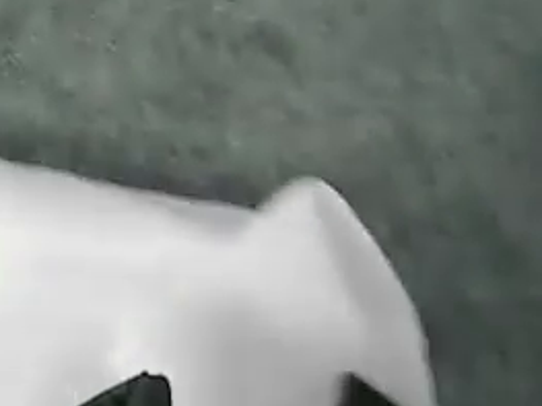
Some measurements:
- Quick one: depth of the point at <260, 118>? (in centimeters) Number only.
= 20.6
- Say the depth of the point at <427, 303>. (in centimeters) Number only.
= 20.3
- Estimate the camera's range to the point at <499, 345>. (in centimeters) Number only.
= 20.4
- Check whether the distance from the camera to the point at <297, 75> is below 40 cm.
= Yes
- What distance is the point at <299, 114> from the camera at? (in centimeters) Number only.
= 20.9
- What distance separates the point at <17, 58> from the camera? (in centimeters) Number only.
= 19.8
